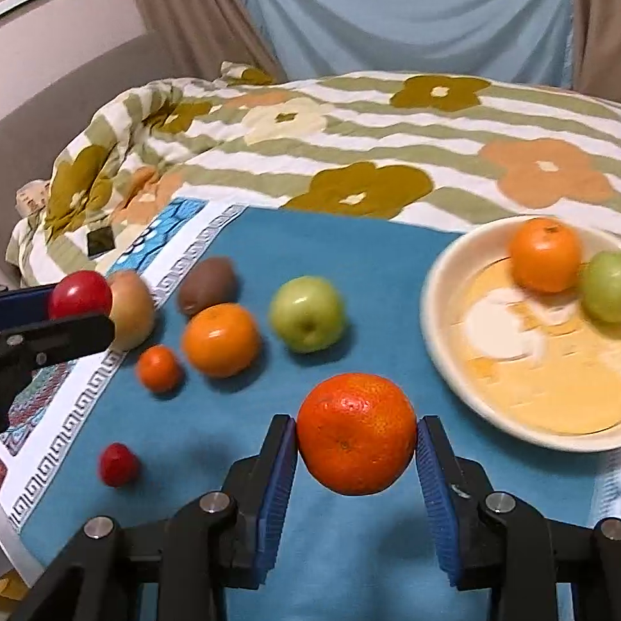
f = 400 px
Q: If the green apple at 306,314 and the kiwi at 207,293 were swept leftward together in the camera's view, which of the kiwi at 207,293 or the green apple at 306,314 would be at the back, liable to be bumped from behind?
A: the green apple
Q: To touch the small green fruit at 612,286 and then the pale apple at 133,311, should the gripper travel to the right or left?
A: left
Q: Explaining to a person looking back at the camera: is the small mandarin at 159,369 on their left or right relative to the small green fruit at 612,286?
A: right
